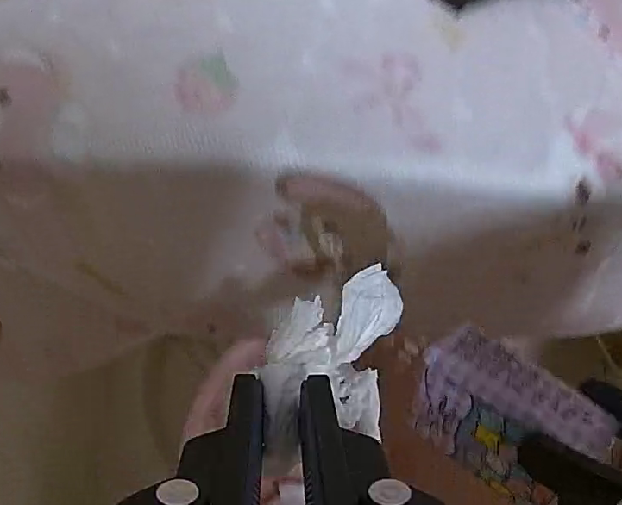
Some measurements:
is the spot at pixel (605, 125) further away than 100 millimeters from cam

Yes

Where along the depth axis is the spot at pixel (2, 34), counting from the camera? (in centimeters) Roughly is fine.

It's 18 centimeters away.

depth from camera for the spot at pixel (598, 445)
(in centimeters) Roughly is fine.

14 centimeters, roughly.

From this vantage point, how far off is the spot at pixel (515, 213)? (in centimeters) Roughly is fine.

Its depth is about 17 centimeters.

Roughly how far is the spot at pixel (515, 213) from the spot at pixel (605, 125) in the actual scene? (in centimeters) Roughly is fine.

About 6 centimeters apart.

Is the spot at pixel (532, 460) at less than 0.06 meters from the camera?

No

